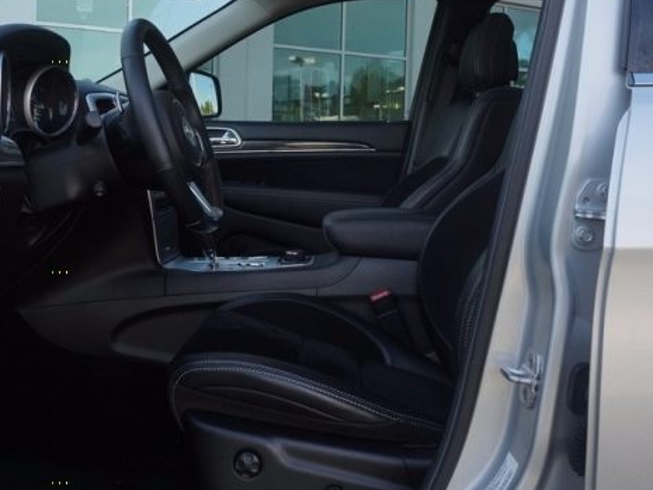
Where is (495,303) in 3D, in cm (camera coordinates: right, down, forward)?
(23, 8, 111)

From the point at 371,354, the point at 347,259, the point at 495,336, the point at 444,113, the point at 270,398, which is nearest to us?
the point at 495,336

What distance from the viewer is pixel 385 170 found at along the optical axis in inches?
146

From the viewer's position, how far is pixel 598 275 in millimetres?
946

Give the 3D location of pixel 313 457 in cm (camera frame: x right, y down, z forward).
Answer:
(-2, 37, 145)

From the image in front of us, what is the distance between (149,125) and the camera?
1.79 metres

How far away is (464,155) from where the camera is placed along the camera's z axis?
275cm

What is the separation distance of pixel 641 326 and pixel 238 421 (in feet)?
2.65

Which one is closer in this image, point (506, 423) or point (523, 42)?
point (506, 423)

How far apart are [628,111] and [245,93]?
3045mm

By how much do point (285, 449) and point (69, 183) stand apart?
0.99 meters

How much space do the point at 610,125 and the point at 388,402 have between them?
737 millimetres

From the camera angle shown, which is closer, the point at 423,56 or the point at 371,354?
the point at 371,354

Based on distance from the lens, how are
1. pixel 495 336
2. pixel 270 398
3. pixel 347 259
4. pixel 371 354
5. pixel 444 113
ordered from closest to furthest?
pixel 495 336 → pixel 270 398 → pixel 371 354 → pixel 347 259 → pixel 444 113

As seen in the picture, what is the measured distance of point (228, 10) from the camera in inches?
131

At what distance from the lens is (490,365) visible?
1112 mm

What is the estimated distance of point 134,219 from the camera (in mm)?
2426

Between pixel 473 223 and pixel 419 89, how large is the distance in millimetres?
1842

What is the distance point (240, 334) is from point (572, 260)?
96 centimetres

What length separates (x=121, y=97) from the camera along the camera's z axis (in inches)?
95.6

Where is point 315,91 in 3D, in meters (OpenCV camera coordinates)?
(-0.06, -0.83, 4.39)

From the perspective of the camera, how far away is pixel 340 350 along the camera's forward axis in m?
1.88
